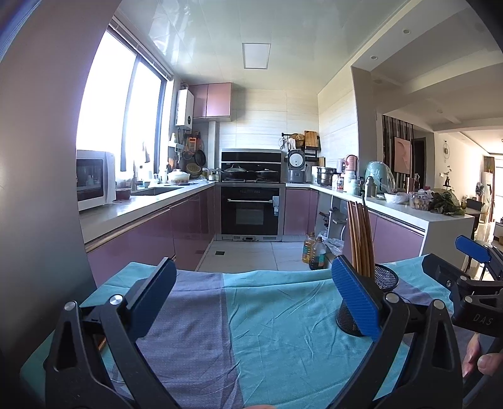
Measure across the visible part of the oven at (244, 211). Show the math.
True span ≈ 85.3 cm
Edges: (216, 210), (283, 213)
Apparent span = √((283 - 216)² + (213 - 210)²) = 67 px
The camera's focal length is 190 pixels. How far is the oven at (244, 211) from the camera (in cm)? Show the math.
Depth = focal length × true span / apparent span = 190 × 85.3 / 67 = 241.9 cm
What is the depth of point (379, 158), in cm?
270.3
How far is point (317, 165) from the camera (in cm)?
275.5
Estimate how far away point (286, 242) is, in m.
2.513
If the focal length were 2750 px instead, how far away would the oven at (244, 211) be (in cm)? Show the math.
Depth = focal length × true span / apparent span = 2750 × 85.3 / 67 = 3501.1 cm
